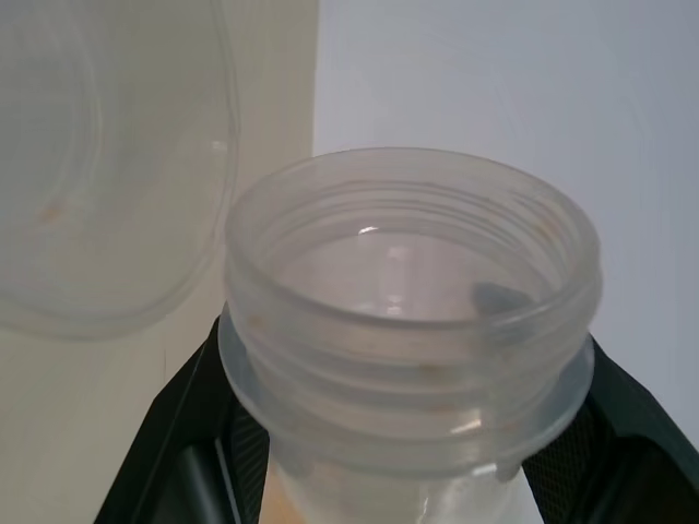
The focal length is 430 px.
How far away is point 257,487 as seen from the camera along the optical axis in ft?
0.247

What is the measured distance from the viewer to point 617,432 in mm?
61

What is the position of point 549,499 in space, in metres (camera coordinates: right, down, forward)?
(0.035, 0.040, 0.072)

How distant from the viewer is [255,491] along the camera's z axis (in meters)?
0.075

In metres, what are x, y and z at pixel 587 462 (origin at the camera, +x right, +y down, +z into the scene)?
(0.037, 0.031, 0.065)

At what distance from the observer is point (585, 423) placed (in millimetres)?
65

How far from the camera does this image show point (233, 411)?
0.064 meters

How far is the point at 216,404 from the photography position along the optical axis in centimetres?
6.4

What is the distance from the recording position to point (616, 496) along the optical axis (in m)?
0.063

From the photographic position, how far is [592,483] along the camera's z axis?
0.065 m

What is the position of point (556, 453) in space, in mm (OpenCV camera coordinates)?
(35, 31, 70)

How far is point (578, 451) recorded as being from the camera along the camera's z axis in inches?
2.61
